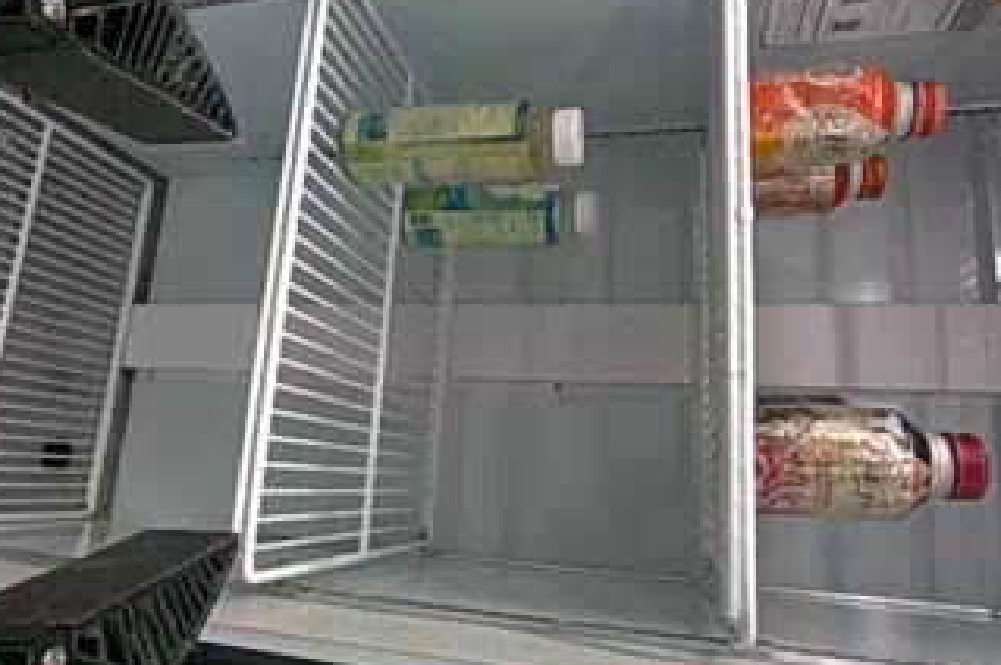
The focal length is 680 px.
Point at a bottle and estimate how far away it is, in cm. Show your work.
Location: (431, 145)
Endpoints: (340, 147), (581, 139)
Apparent span = √((581 - 340)² + (147 - 139)²) = 241 px
Actual span ≈ 18.0 cm
Distance = focal length × actual span / apparent span = 680 × 18.0 / 241 = 50.8 cm
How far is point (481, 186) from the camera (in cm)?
61.4
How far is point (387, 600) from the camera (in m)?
0.43
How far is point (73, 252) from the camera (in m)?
0.83
